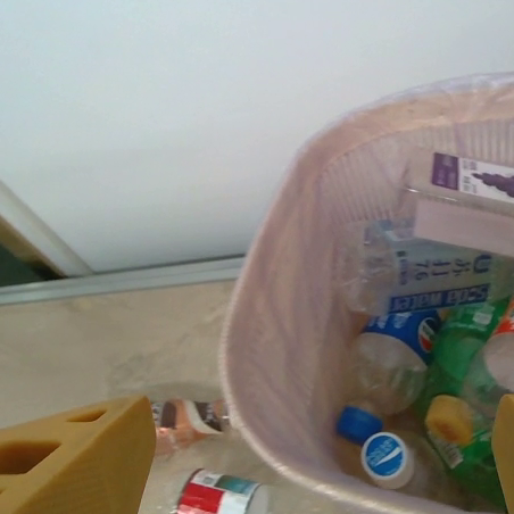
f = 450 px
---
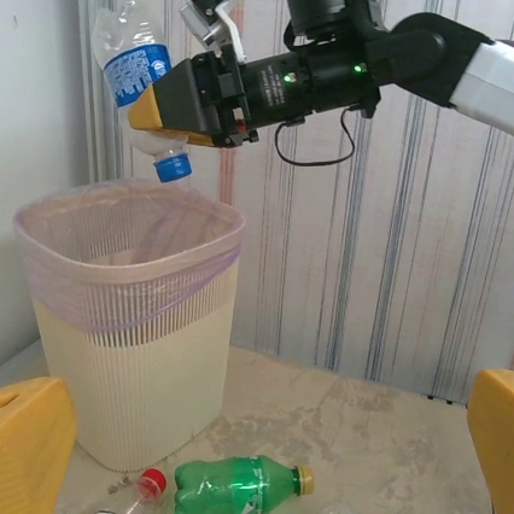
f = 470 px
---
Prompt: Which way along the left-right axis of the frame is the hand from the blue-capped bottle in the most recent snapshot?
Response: Right

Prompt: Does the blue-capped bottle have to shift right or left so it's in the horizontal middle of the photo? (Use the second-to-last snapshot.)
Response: Left

